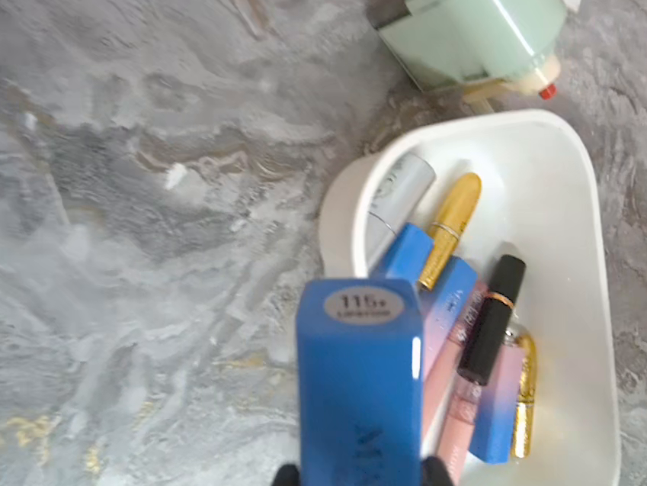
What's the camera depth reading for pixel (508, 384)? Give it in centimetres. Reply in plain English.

The camera is 32.5 centimetres from pixel (508, 384).

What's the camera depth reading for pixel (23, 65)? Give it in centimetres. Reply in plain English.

The camera is 21.5 centimetres from pixel (23, 65).

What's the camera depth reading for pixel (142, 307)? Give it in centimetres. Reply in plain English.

The camera is 24.6 centimetres from pixel (142, 307).

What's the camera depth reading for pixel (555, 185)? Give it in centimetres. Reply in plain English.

The camera is 29.4 centimetres from pixel (555, 185).

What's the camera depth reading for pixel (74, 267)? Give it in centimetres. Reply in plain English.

The camera is 23.2 centimetres from pixel (74, 267).

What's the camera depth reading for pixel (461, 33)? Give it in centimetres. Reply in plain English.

The camera is 22.9 centimetres from pixel (461, 33).

